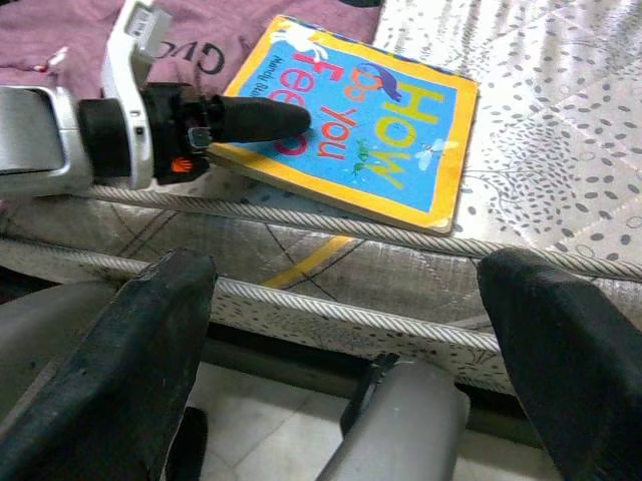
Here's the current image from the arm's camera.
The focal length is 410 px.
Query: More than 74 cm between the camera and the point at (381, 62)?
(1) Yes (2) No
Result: 2
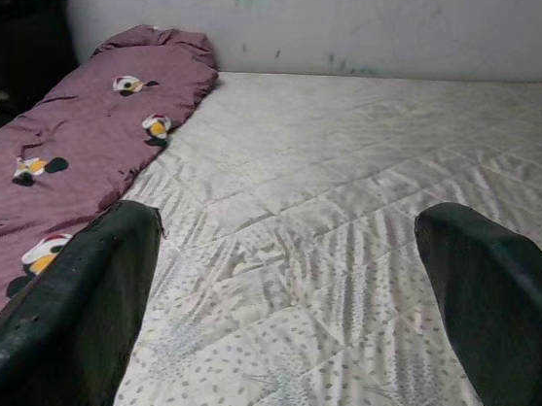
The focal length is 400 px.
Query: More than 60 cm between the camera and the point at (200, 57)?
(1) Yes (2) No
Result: 1
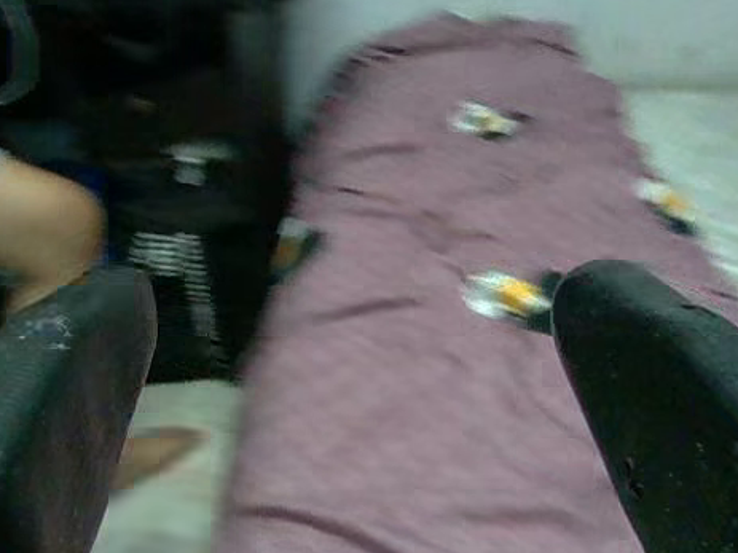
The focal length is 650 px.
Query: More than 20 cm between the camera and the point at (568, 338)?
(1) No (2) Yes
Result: 1
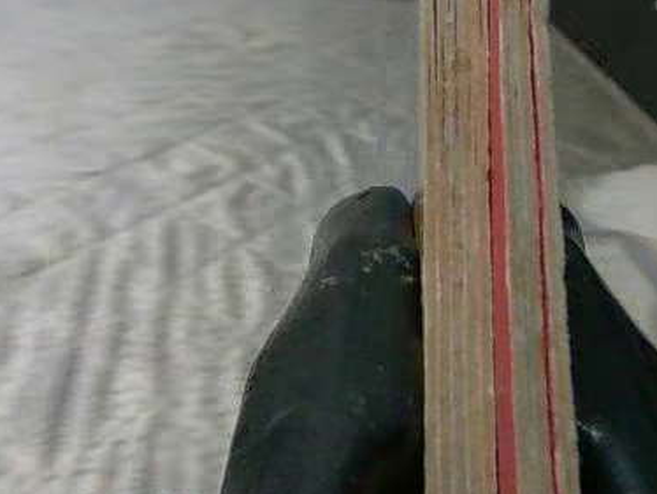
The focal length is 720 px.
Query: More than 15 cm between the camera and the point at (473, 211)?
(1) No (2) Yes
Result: 1
